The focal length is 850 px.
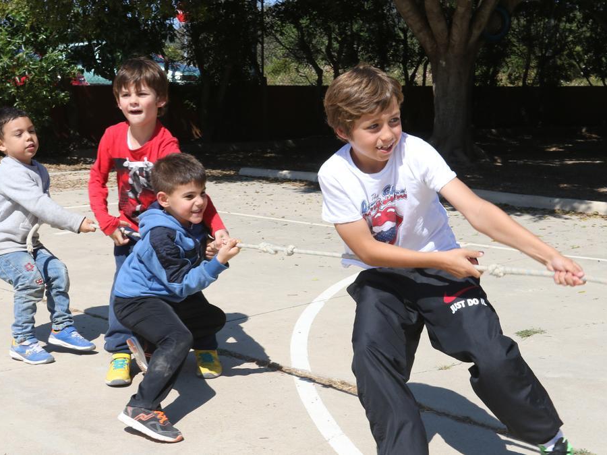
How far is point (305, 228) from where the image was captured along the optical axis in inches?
396

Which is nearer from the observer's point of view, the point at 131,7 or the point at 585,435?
the point at 585,435

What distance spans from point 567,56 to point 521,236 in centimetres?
3111

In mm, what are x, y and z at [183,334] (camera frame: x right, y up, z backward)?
(-587, -526, -4167)

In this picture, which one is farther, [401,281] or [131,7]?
[131,7]

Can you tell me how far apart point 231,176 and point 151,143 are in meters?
11.9

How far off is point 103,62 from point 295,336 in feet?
46.4

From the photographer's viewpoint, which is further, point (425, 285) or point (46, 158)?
point (46, 158)

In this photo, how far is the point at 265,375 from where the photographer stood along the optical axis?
4761 mm

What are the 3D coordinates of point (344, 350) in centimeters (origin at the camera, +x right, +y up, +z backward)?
(25, -74, -519)

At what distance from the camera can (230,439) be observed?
153 inches

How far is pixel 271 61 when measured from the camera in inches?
1228

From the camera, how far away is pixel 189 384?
4.67 m

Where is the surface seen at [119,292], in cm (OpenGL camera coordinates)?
(-97, -34, -445)

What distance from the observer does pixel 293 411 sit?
4189mm

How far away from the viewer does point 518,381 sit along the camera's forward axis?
10.6 feet

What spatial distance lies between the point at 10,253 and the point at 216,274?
1.61 metres

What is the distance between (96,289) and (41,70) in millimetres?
11658

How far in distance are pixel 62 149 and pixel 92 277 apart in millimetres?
13831

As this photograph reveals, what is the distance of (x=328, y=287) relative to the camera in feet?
22.7

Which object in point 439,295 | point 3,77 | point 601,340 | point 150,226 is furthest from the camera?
point 3,77

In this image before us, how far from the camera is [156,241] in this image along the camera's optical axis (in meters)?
4.25

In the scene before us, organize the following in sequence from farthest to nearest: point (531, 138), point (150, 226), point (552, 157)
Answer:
point (531, 138) > point (552, 157) > point (150, 226)
